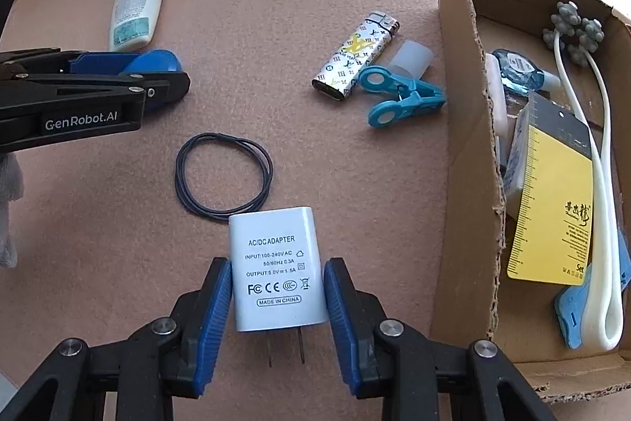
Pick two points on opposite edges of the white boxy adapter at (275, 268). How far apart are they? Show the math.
Actual span ~ 4.4 cm
Edge pixels: (269, 210), (282, 327)
Apparent span = sqrt((282 - 269)**2 + (327 - 210)**2) = 118 px
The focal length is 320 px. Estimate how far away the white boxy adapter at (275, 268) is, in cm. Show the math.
Distance = focal length * actual span / apparent span = 320 * 4.4 / 118 = 11.9 cm
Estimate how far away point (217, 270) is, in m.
0.108
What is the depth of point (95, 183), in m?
0.188
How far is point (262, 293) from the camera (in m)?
0.111
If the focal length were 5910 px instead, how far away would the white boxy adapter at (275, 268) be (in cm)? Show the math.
Distance = focal length * actual span / apparent span = 5910 * 4.4 / 118 = 220.4 cm
